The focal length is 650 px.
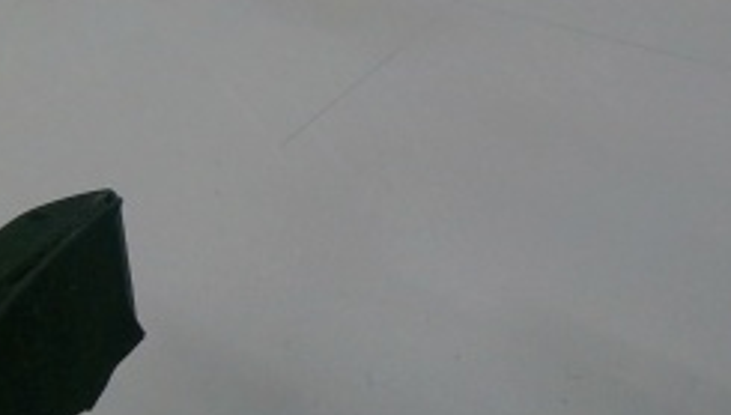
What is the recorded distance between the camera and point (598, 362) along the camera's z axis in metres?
0.152

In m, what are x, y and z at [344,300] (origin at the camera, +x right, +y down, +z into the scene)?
(-0.005, 0.024, 0.167)

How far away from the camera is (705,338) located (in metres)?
0.157

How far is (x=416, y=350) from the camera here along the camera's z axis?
0.510 ft

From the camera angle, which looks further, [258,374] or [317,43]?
[317,43]

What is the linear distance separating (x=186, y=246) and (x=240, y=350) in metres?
0.040

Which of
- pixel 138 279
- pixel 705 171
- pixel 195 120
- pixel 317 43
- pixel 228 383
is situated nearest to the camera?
pixel 228 383

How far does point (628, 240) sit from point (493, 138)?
0.059 meters

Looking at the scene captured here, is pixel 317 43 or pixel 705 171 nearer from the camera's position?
pixel 705 171

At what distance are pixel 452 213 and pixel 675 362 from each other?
7.2cm

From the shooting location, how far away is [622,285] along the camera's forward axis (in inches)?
6.69

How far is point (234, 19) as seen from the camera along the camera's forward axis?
286 mm

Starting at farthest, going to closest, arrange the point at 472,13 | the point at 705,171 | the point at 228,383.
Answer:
1. the point at 472,13
2. the point at 705,171
3. the point at 228,383

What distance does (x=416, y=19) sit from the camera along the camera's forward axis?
28.6 centimetres

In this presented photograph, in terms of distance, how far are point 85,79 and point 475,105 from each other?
0.148 metres

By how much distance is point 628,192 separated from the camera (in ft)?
0.650

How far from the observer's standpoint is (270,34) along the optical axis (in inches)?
10.89

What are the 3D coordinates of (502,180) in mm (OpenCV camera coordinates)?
(43, -8, 202)

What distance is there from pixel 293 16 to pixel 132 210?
13.3 cm

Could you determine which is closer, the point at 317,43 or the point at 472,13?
the point at 317,43

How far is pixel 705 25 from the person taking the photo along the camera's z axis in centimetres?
28.3

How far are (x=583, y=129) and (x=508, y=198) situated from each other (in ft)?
0.162

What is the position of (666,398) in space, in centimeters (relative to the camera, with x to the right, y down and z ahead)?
(6.9, 4.3, 14.5)
